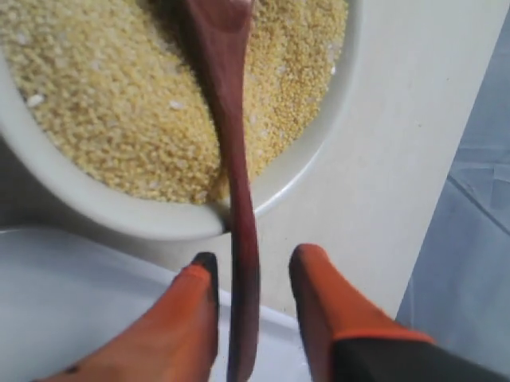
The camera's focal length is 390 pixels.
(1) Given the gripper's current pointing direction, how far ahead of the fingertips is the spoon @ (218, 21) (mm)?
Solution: 21 millimeters
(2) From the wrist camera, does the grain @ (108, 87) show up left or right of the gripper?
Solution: left
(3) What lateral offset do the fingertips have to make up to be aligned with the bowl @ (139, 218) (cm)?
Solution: 3.2 centimeters to the left
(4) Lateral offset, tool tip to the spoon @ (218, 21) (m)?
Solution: 0.011 meters to the left
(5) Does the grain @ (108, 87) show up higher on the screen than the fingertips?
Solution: yes
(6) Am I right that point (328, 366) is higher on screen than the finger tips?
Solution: no
